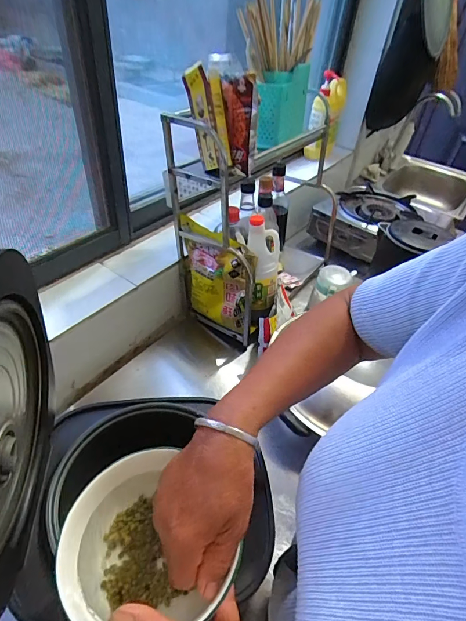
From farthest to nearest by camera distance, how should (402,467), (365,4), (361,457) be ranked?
(365,4) > (361,457) > (402,467)

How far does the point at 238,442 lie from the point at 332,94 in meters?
1.21

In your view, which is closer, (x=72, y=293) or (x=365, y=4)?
(x=72, y=293)

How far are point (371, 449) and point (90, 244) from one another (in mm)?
624

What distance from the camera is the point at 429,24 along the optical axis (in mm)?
1128

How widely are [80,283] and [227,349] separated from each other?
320 mm

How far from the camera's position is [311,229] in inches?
42.27

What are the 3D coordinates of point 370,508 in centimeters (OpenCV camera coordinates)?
(8.4, 12.2, 22.3)

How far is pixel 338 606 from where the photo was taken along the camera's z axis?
0.21 metres

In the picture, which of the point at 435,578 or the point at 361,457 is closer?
the point at 435,578

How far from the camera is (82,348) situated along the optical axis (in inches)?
25.62

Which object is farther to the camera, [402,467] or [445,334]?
[445,334]

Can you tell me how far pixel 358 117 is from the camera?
124.2 centimetres

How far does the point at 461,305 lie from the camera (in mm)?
253

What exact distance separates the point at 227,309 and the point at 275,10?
0.55 m

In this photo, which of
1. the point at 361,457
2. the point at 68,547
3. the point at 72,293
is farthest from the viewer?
the point at 72,293

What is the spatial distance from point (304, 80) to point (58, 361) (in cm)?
71.1

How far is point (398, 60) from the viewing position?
3.859 feet

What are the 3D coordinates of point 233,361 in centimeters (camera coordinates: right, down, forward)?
(0.1, 10.5, 74.7)

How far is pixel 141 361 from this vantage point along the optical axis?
725mm

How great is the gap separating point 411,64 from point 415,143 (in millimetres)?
1146

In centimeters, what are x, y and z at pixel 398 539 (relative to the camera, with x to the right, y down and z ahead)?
(9.2, 12.8, 20.3)

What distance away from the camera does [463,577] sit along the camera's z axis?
0.17 metres
